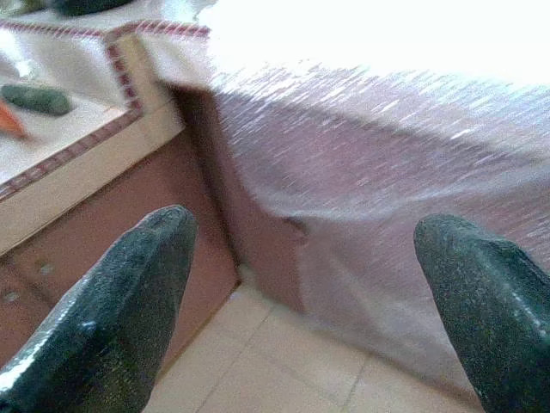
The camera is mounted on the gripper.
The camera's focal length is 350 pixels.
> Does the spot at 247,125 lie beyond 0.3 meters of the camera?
yep
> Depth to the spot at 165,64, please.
0.474 meters
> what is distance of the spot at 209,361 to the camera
0.869 meters
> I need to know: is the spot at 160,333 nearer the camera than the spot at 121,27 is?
yep
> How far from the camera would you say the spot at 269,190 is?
0.472 meters
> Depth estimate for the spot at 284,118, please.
0.371 meters
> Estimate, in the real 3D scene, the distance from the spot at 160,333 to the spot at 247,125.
0.354 meters
